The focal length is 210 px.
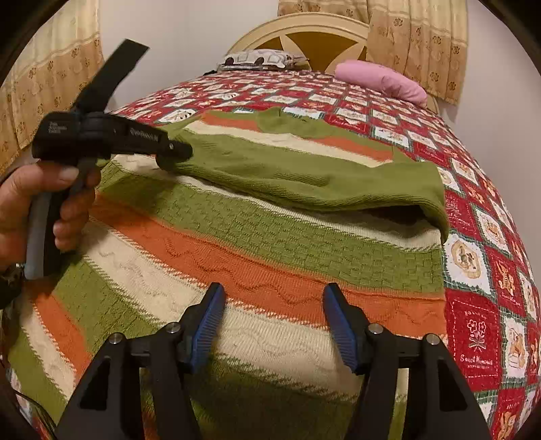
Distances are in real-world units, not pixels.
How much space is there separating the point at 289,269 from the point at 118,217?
167 millimetres

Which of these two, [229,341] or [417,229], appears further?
[417,229]

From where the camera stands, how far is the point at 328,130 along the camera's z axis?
30.9 cm

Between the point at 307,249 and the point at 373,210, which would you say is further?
the point at 373,210

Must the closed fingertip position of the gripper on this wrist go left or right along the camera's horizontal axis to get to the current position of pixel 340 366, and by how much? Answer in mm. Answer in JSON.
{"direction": "right", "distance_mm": 36}

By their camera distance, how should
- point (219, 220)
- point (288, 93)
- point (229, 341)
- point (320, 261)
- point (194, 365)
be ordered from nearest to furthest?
point (194, 365), point (229, 341), point (320, 261), point (219, 220), point (288, 93)

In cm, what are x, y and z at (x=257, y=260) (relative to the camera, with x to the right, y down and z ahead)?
(-0.9, 1.8, 13.9)

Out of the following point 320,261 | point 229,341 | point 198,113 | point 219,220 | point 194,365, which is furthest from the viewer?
point 198,113

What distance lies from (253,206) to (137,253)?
0.338 ft

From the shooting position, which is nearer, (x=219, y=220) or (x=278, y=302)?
(x=278, y=302)

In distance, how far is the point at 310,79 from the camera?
0.831 m

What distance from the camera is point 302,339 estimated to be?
10.3cm

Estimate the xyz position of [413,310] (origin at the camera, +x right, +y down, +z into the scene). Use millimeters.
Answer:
(96, 52, 109)

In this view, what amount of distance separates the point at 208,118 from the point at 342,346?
397 millimetres

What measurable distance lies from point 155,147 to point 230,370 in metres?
0.168

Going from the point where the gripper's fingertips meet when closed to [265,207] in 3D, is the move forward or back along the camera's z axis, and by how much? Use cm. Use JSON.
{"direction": "forward", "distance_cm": 4.4}

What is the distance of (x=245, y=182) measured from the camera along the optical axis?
0.182 metres

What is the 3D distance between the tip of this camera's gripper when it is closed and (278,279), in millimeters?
8

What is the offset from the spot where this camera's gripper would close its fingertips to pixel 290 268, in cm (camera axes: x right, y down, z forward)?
(1.1, -1.4, 0.6)

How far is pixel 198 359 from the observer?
0.066 meters

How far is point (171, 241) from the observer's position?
5.75 inches

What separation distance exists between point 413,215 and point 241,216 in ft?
0.526

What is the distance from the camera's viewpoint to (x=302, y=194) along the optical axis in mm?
170

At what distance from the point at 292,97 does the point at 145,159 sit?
1.452ft

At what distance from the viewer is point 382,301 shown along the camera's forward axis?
11.8 cm

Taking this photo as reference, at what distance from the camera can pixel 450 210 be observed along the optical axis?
0.200 meters

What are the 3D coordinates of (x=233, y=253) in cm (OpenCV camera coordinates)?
(-2.6, 1.4, 14.2)
